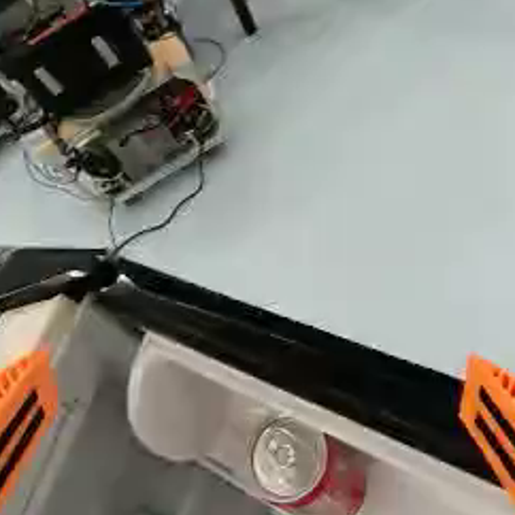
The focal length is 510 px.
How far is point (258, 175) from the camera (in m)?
1.568
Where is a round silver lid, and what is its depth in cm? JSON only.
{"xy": [290, 450], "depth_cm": 31.0}
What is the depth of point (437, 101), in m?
1.452
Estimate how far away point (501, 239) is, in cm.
114.3
